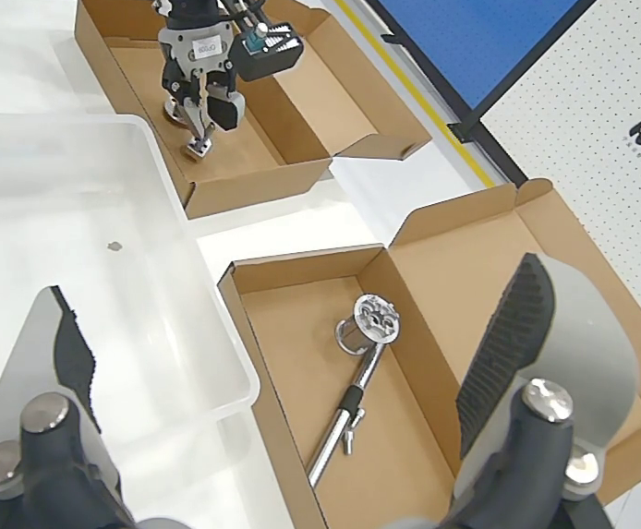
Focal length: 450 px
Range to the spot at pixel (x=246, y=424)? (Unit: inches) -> 16.1 in
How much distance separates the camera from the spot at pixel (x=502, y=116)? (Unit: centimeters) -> 209.5 cm
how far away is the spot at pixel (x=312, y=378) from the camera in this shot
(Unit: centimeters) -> 46.4 cm
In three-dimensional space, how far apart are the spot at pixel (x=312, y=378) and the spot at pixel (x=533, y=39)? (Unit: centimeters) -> 211.6 cm
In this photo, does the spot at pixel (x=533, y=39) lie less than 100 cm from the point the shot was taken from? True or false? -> False
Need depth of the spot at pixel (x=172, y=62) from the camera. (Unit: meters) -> 0.456 m
